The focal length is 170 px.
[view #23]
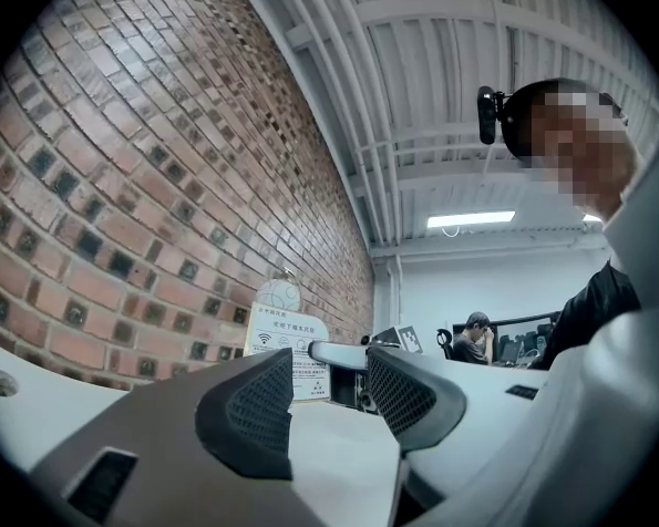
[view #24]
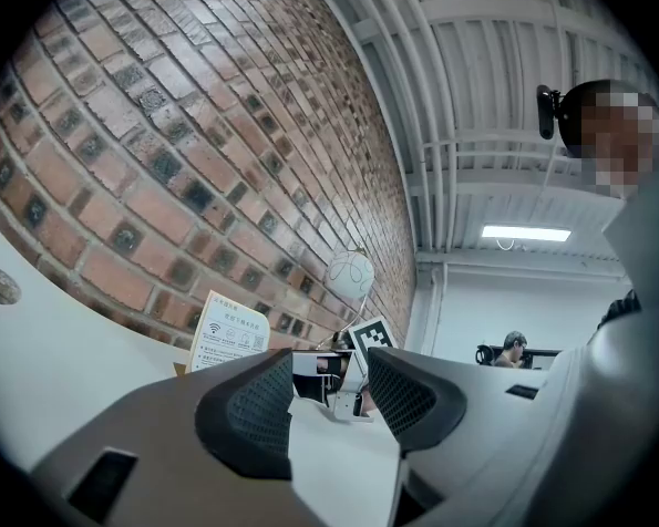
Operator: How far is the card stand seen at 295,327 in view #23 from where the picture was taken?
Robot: The estimated depth of the card stand seen at 295,327 in view #23 from the camera is 21 centimeters.
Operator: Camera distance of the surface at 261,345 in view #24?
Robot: Relative to the camera, the surface at 261,345 in view #24 sits at a depth of 23 centimeters.
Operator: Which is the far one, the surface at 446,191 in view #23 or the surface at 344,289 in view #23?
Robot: Between the surface at 344,289 in view #23 and the surface at 446,191 in view #23, the one that lies farther from the camera is the surface at 446,191 in view #23.
